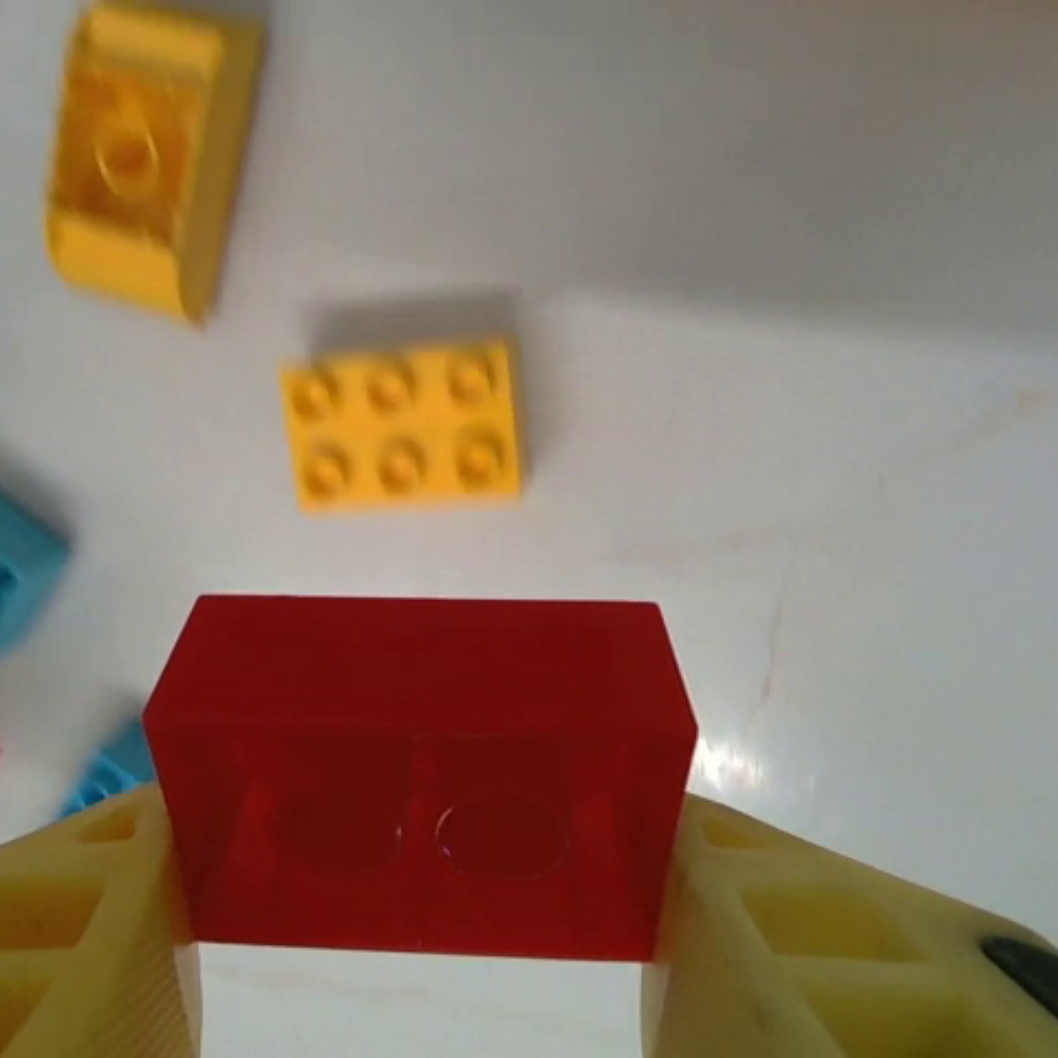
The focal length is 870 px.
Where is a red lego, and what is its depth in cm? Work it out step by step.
Position in the image: (395, 772)
Opposite edges: (157, 763), (684, 783)
Size in pixels = √((684 - 157)² + (783 - 763)²) = 527 px
True size ≈ 4.8 cm
Depth = focal length × true size / size in pixels = 870 × 4.8 / 527 = 7.9 cm
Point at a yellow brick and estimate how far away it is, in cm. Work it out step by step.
Position in the image: (408, 428)
Opposite edges: (289, 436), (517, 416)
Size in pixels = √((517 - 289)² + (436 - 416)²) = 229 px
True size ≈ 4.7 cm
Depth = focal length × true size / size in pixels = 870 × 4.7 / 229 = 17.9 cm
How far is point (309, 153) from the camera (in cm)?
18.4
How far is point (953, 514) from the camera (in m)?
0.172
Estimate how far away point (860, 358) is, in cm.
16.9
